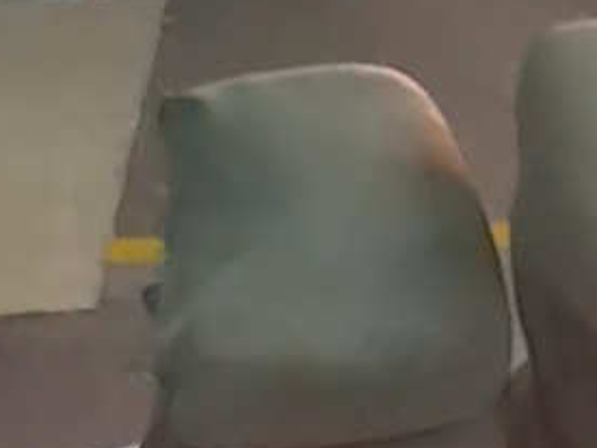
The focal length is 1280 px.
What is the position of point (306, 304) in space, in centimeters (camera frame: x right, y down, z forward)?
(0.4, 4.5, 71.9)

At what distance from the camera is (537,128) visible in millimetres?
982

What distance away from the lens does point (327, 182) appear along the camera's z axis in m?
0.889

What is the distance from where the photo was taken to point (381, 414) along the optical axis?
702 mm

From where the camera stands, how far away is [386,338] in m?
0.702

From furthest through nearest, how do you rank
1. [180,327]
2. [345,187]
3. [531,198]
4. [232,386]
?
[531,198] → [345,187] → [180,327] → [232,386]

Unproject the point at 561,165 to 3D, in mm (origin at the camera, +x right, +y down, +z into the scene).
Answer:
(201, -45, 980)

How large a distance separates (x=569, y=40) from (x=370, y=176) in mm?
191

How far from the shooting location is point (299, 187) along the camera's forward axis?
0.876 m

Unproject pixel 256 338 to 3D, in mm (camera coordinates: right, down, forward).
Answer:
(-22, 60, 673)

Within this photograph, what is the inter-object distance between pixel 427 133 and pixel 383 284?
0.740 ft

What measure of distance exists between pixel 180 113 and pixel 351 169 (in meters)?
0.174

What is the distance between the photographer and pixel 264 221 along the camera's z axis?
2.713ft

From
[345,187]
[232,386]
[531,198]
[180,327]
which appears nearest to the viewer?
[232,386]

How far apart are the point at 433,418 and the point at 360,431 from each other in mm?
42

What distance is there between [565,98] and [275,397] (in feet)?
1.331

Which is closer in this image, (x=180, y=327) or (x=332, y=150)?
(x=180, y=327)

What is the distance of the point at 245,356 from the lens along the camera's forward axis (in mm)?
672

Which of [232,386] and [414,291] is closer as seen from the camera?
[232,386]

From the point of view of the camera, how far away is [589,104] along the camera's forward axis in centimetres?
96.4

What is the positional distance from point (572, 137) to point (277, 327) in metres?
0.382

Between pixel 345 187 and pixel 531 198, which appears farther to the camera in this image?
pixel 531 198

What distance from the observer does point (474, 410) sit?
0.719 metres
